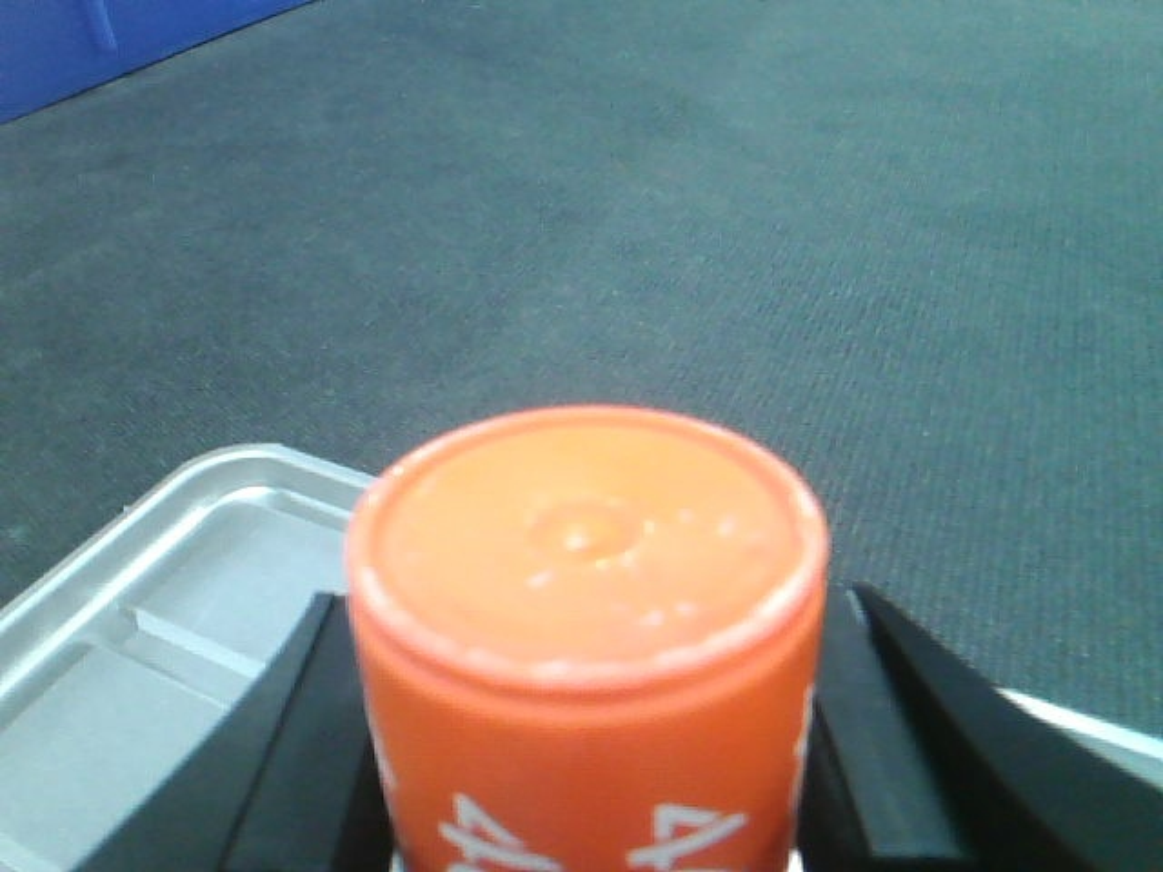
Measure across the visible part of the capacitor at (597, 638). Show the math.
Physical size ≈ 3.7 cm
Endpoints: (355, 638), (820, 638)
Size in pixels = 820 - 355 = 465 px
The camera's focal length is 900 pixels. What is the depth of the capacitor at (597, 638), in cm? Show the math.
Distance = focal length * physical size / size in pixels = 900 * 3.7 / 465 = 7.2 cm
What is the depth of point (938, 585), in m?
0.182
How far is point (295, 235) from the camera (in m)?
0.306
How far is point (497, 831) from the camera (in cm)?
7.1
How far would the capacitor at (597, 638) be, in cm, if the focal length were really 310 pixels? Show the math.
Distance = focal length * physical size / size in pixels = 310 * 3.7 / 465 = 2.5 cm
